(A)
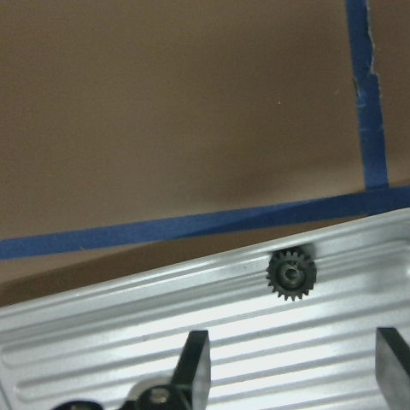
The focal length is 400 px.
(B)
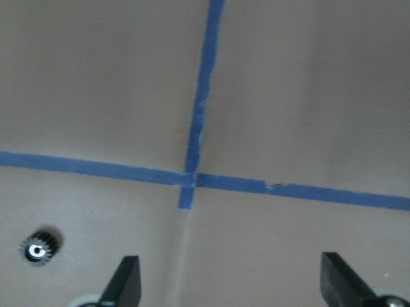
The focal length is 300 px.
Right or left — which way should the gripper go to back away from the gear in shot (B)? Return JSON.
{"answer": "right"}
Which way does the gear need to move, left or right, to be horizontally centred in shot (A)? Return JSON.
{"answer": "left"}
